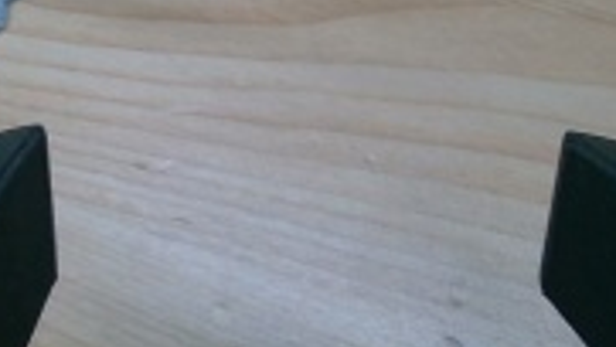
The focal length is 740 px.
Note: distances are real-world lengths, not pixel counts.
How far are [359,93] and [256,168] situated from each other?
0.029 meters

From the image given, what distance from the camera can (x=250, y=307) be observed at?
0.135 meters

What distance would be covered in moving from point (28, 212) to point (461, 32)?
4.48 inches

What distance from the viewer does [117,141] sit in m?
0.157

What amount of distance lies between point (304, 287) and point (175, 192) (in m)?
0.034

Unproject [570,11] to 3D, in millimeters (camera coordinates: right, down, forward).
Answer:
(60, -37, 175)

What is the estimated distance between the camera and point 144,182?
151mm

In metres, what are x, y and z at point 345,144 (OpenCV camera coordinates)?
(0.007, -0.006, 0.155)

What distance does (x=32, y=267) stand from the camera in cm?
9.2

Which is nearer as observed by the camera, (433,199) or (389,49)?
(433,199)

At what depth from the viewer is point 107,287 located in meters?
0.137

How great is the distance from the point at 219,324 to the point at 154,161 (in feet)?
0.130

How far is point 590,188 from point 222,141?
82 millimetres

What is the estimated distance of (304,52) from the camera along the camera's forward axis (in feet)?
0.558

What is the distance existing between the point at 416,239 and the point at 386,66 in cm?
4.4

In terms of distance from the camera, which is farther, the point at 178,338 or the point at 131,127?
the point at 131,127

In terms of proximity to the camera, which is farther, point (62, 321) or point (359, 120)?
point (359, 120)

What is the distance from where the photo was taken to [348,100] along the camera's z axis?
16.1 centimetres

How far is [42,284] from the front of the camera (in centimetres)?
9.6

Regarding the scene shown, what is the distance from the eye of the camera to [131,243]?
0.142m

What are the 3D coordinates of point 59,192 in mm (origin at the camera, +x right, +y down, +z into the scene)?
(-52, 4, 150)
